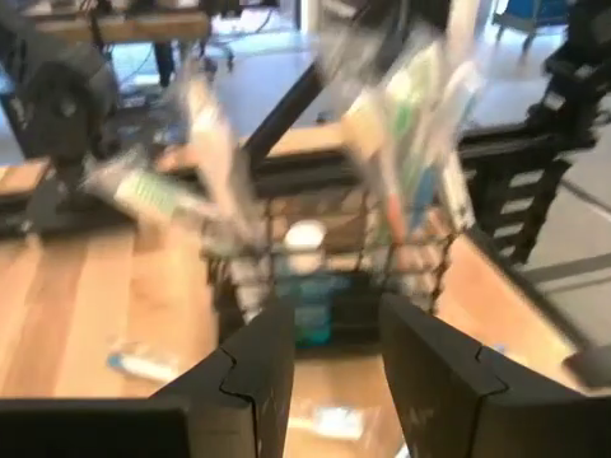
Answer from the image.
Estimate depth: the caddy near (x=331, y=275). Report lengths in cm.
Maybe 26 centimeters.

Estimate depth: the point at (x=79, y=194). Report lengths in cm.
Maybe 41 centimeters.

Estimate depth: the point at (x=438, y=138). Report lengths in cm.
Maybe 23 centimeters.

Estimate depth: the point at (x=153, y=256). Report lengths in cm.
Maybe 40 centimeters.

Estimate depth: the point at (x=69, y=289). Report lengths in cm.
Maybe 36 centimeters.

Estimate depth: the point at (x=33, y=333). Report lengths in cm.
Maybe 32 centimeters.

